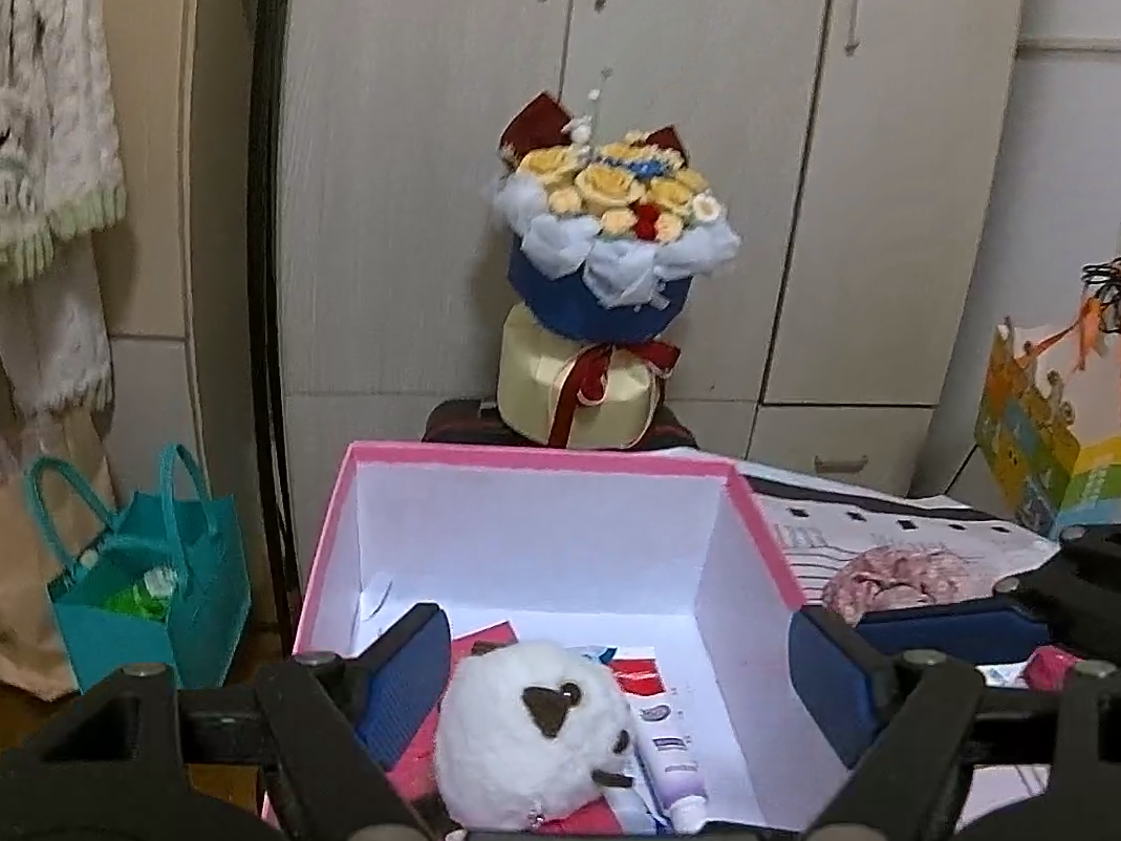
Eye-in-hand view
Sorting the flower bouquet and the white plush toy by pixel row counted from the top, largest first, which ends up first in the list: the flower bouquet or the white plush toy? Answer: the white plush toy
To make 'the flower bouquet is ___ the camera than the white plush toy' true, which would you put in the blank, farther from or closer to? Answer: farther from
